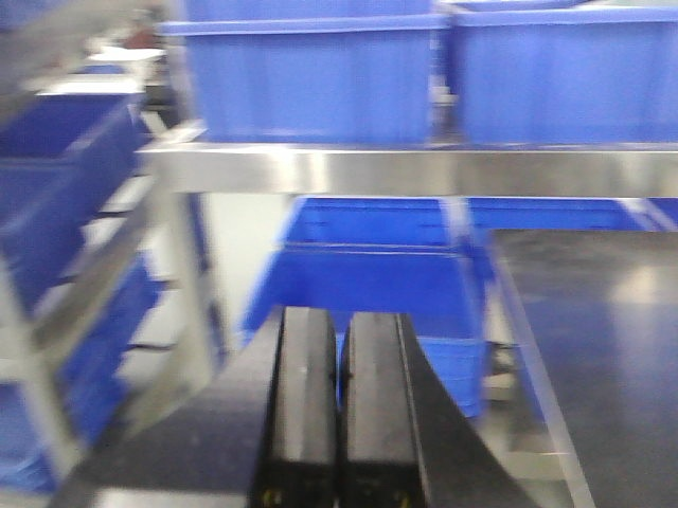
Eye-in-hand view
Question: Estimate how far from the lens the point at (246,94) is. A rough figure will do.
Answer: ~68 centimeters

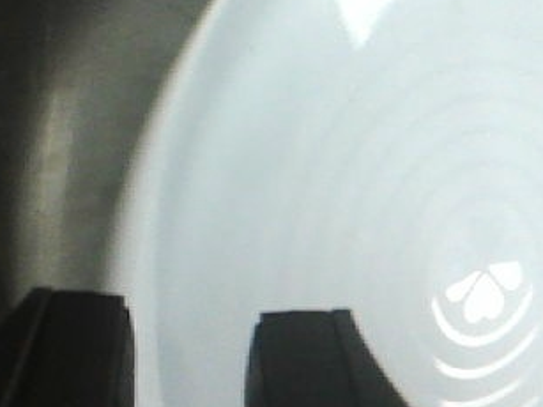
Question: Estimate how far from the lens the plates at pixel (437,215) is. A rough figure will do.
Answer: ~20 centimeters

